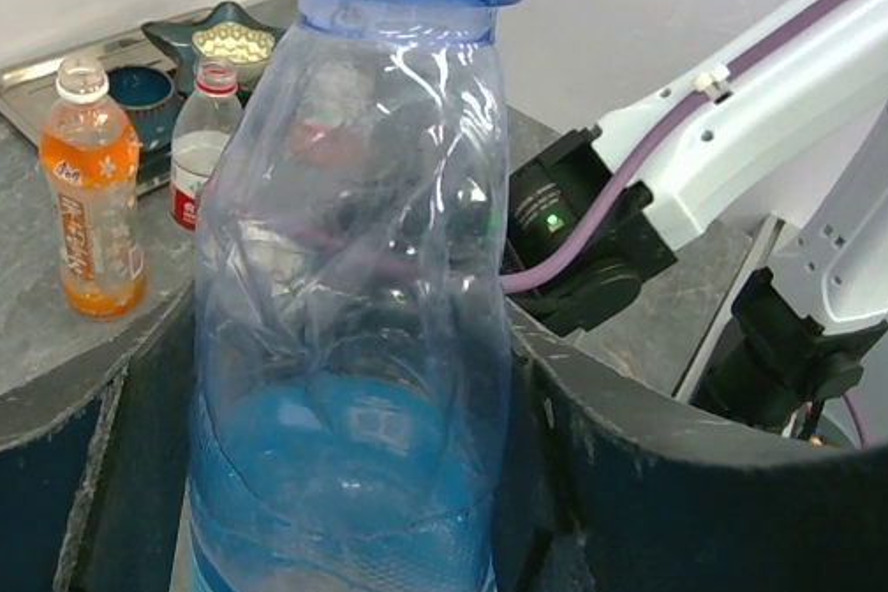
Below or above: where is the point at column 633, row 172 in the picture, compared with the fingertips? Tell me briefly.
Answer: The point at column 633, row 172 appears above the fingertips in the picture.
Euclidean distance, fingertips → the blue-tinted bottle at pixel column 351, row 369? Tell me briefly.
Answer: Straight-line range from the fingertips to the blue-tinted bottle at pixel column 351, row 369: 4.9 centimetres.
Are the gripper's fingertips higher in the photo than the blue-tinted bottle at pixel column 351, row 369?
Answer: Yes.
